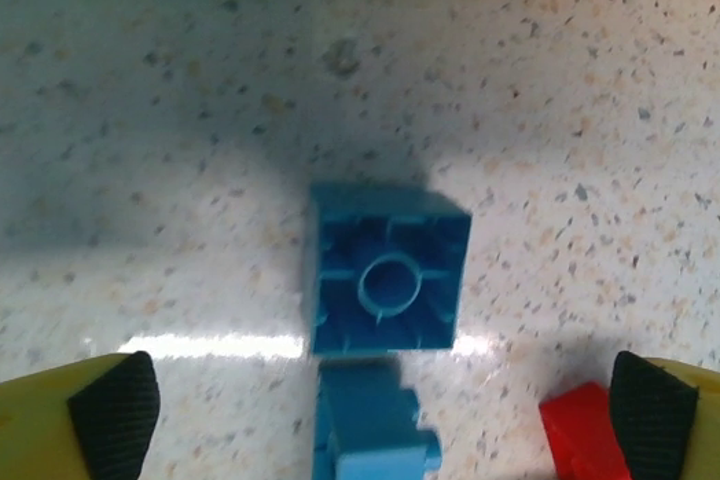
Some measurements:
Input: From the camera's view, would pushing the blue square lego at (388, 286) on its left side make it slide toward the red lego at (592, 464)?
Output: yes
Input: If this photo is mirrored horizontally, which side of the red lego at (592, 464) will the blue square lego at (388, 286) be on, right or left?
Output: right
